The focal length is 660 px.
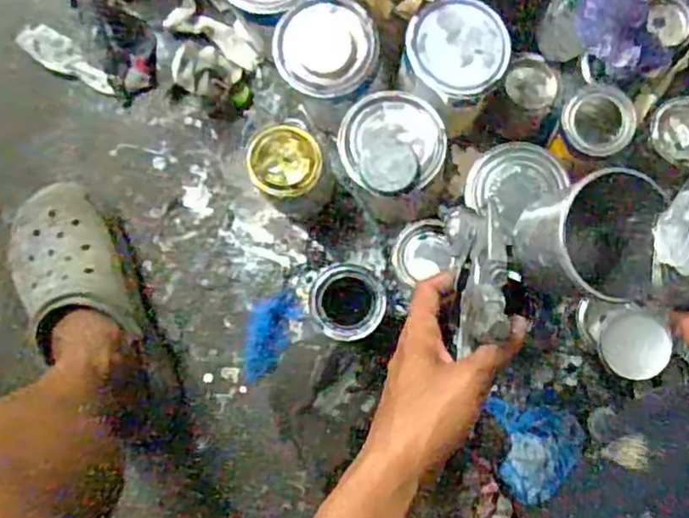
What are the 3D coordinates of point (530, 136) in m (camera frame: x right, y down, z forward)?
(0.206, -0.134, 0.712)

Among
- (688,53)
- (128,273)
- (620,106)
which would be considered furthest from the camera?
(128,273)

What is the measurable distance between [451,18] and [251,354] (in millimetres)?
428

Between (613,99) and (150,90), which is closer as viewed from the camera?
(613,99)

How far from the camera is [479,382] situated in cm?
40.5

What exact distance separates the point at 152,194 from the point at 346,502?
22.29 inches

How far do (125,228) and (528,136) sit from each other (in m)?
0.471

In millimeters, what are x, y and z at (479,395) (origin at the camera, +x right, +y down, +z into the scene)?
(86, 87, 409)

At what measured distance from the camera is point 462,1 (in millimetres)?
664

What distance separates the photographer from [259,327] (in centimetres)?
79.7

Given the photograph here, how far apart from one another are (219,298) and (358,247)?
0.170 metres

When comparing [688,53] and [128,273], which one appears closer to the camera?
[688,53]

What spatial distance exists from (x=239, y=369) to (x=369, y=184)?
27.9cm

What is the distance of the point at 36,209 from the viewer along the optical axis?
812 millimetres

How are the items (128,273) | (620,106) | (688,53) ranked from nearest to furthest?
1. (620,106)
2. (688,53)
3. (128,273)

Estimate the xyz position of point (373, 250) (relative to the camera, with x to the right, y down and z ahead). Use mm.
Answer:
(38, -9, 786)

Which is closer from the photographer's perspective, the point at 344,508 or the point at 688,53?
the point at 344,508

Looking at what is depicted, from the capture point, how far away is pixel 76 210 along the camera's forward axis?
82.5 centimetres

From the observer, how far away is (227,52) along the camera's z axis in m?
0.835

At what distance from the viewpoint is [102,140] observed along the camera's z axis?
88.8cm

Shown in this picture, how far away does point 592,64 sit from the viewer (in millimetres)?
702

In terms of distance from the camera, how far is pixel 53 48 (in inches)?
34.69

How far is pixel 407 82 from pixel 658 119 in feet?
0.892
